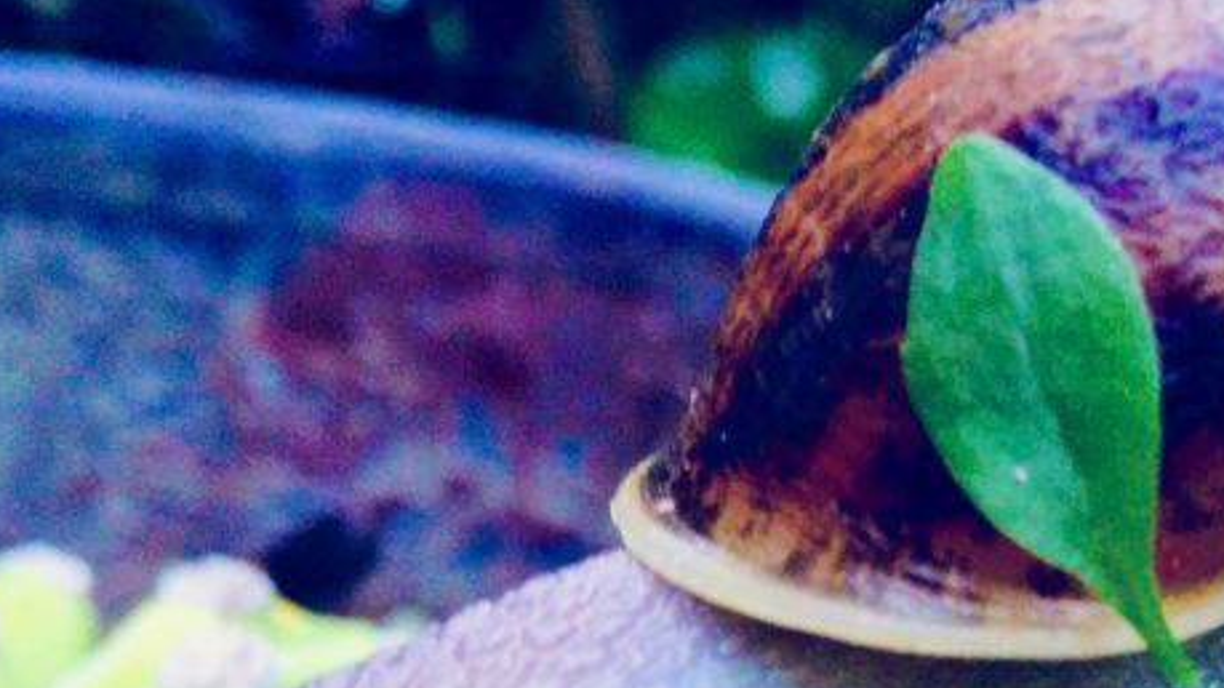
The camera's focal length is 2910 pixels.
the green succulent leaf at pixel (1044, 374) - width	0.006 m.
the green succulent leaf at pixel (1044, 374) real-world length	0.015 m.
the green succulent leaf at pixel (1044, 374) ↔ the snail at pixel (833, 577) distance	0.012 m.
